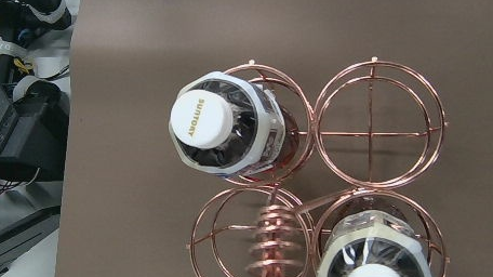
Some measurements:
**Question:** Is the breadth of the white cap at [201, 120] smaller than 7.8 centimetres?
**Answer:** yes

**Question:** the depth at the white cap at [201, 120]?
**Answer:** 29.5 centimetres

